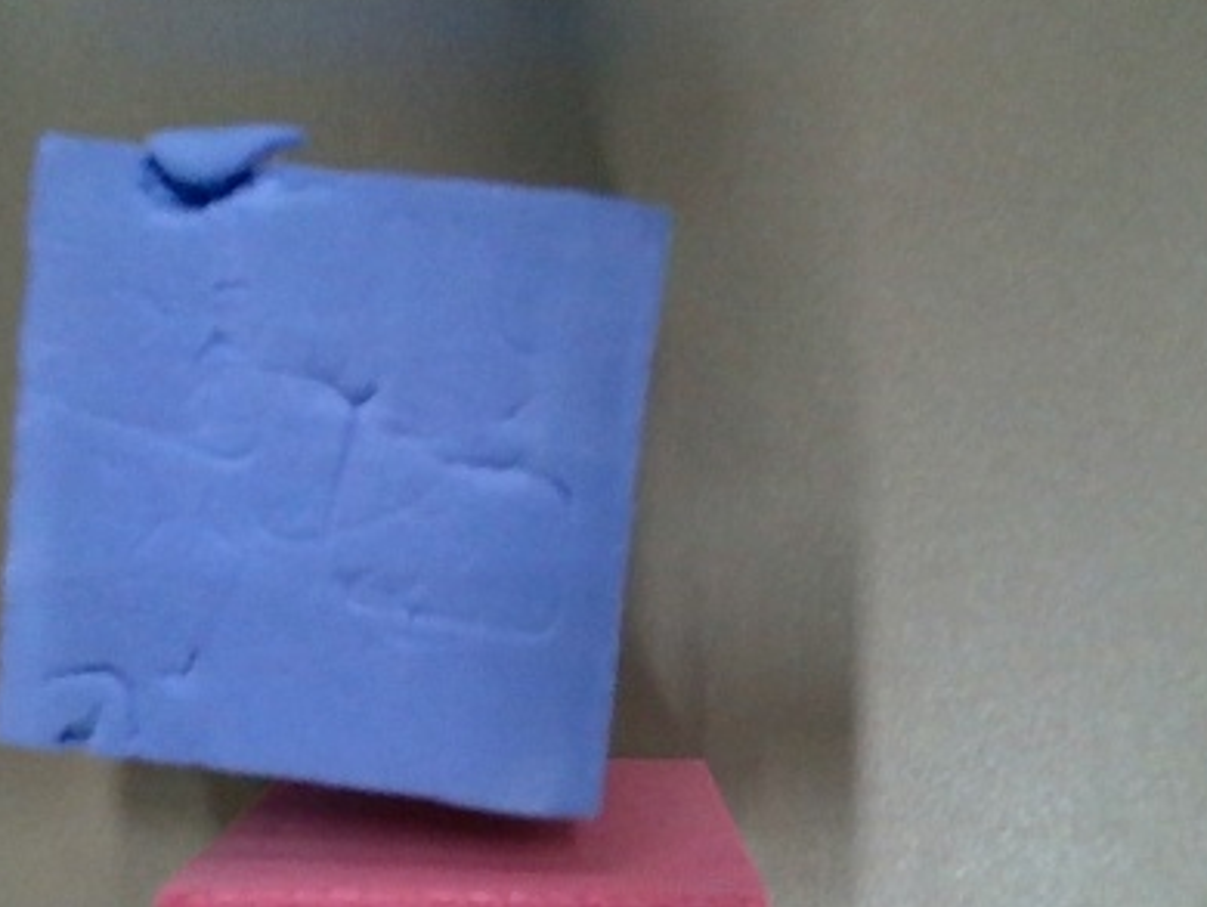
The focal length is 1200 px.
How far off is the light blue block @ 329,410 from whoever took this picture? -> 11.3 cm
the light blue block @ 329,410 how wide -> 6.0 cm
